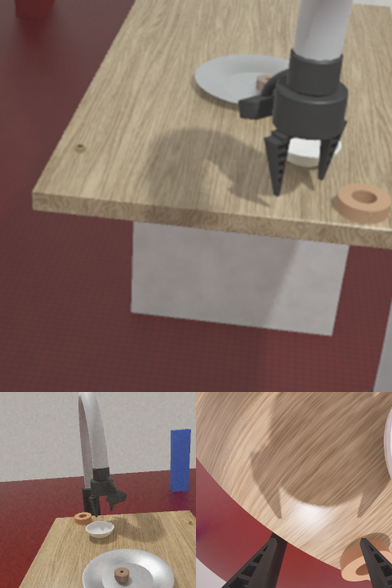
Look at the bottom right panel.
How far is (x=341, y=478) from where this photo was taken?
8.7 centimetres

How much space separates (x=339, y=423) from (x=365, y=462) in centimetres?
3.7

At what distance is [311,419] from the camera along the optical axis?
0.077m

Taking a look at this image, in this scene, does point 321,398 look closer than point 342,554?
Yes

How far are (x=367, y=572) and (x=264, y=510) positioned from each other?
14.5cm

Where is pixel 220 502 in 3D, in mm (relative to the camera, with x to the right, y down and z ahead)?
(-965, 152, 1323)

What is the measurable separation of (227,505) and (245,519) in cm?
28.4

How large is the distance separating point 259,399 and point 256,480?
0.071 meters

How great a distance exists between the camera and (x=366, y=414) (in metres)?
0.066

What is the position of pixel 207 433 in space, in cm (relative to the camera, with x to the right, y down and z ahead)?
(-9.9, -5.9, 9.6)

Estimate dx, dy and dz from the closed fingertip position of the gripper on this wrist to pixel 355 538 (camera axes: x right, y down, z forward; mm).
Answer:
(45, 9, 18)

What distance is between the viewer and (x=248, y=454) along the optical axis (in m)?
0.095

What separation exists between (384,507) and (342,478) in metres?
0.053

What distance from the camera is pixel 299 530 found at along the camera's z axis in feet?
0.363

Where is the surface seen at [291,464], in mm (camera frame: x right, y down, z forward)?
(-3, -20, 91)

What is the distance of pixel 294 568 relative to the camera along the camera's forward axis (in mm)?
1511

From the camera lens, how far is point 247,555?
1604 mm

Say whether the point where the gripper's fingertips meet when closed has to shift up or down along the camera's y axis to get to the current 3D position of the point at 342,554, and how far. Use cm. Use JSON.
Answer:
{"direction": "down", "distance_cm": 3.4}

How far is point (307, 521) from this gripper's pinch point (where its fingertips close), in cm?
2.5

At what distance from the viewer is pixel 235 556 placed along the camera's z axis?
1712 millimetres

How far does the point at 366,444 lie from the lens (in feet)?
0.242

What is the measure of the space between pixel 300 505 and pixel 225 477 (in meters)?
0.082

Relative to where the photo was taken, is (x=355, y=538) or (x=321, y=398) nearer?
(x=321, y=398)
